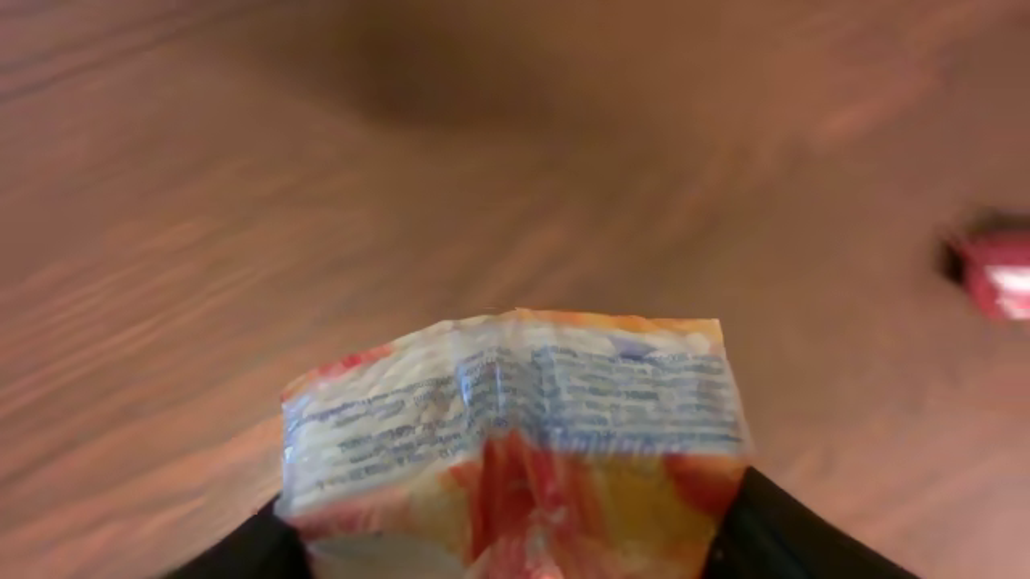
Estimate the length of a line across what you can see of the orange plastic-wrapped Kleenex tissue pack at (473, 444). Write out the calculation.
Actual span ≈ 6.4 cm
Edges: (285, 444), (747, 444)
Span in the image = 747 - 285 = 462 px
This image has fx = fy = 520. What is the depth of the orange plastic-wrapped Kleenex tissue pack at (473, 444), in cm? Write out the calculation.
Depth = focal length × actual span / span in the image = 520 × 6.4 / 462 = 7.2 cm
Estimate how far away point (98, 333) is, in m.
0.24
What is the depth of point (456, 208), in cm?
26.3
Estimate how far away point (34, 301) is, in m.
0.23
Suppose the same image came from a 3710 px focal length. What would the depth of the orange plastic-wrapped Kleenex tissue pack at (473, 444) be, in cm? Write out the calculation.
Depth = focal length × actual span / span in the image = 3710 × 6.4 / 462 = 51.4 cm
